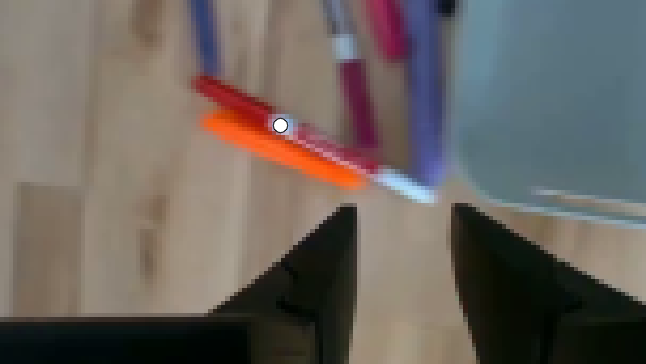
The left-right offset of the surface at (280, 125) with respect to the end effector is 5.5 centimetres to the left.
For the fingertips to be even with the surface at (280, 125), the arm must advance 11.5 centimetres.
